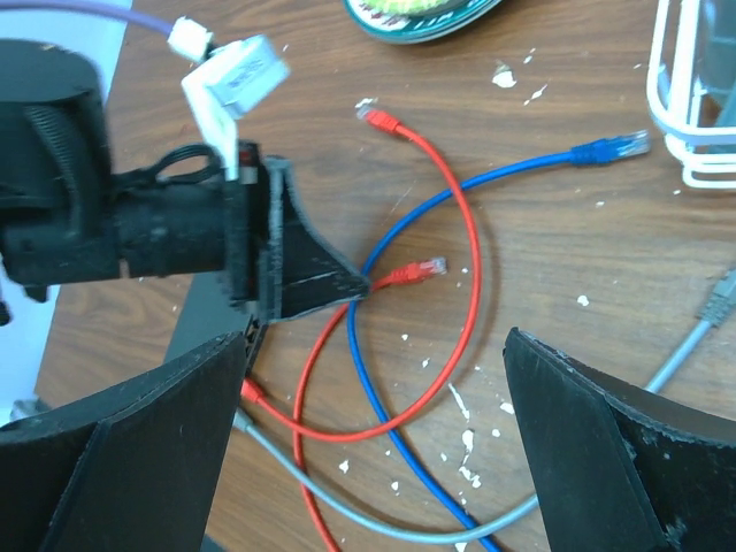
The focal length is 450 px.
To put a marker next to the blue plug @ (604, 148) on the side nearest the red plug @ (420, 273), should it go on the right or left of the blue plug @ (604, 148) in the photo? left
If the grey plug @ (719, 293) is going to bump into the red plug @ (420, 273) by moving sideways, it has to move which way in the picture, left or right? left
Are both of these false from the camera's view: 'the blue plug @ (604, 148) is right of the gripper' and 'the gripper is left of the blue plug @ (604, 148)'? no
